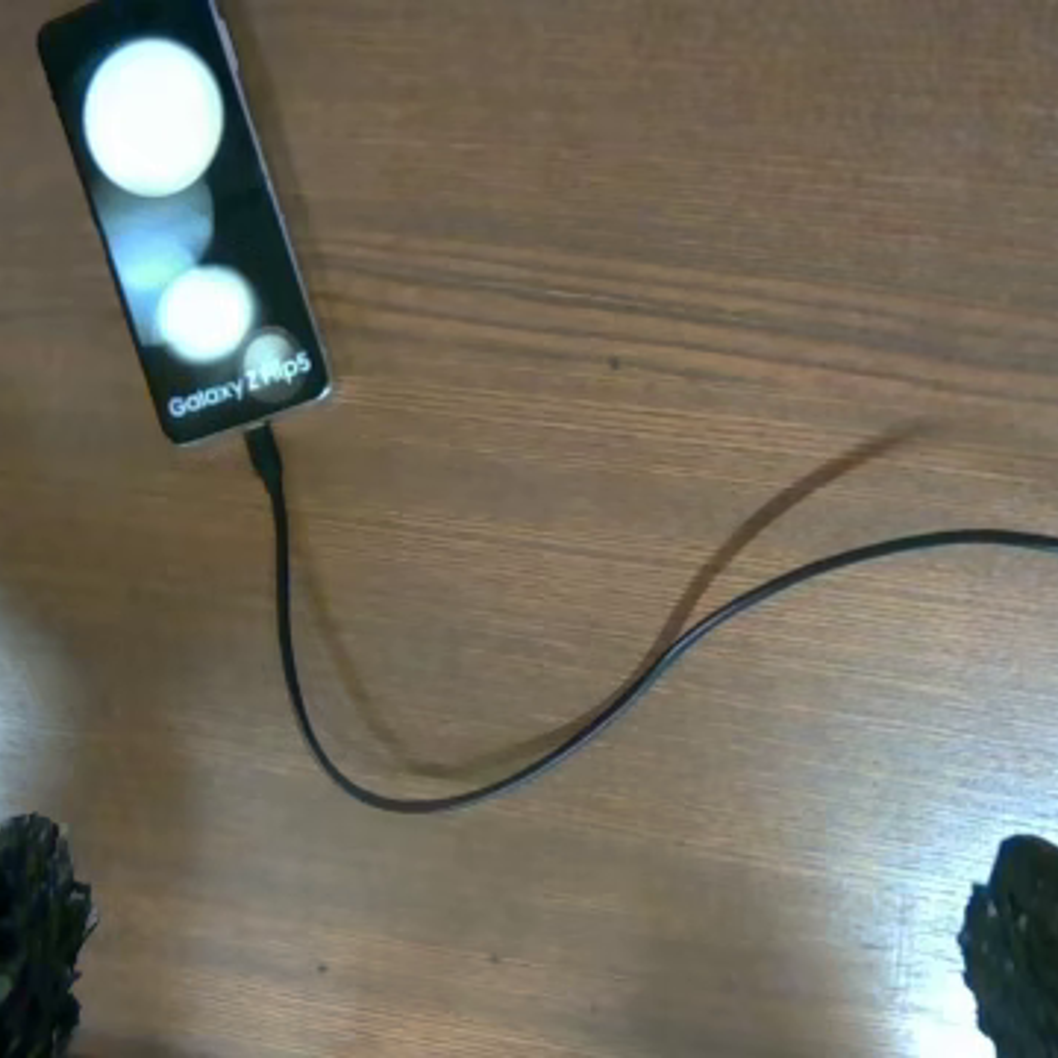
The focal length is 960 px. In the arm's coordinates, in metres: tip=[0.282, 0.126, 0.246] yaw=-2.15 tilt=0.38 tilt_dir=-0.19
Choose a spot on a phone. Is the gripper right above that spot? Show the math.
Phone: pixel (136, 54)
Going straight down, the gripper lands at: (644, 569)
Gap right in the image ≈ -0.188 m
Gap up in the image ≈ 0.187 m
Image right, in the arm's axes = (cos(yaw), sin(yaw)) = (cos(-2.15), sin(-2.15)) = (-0.547, -0.837)
Image up, in the arm's axes = (-sin(yaw), cos(yaw)) = (0.837, -0.547)
Move = gap right · image right + gap up · image up = -0.188 · (-0.547, -0.837) + 0.187 · (0.837, -0.547) = (0.259, 0.055) m
Goal = tip + move = (0.282, 0.126) + (0.259, 0.055) = (0.541, 0.181) m
Length of the move = √(0.259² + 0.055²) = 0.265 m
Lined up (within 0.02 m)? 0.265 ≥ 0.02, so no
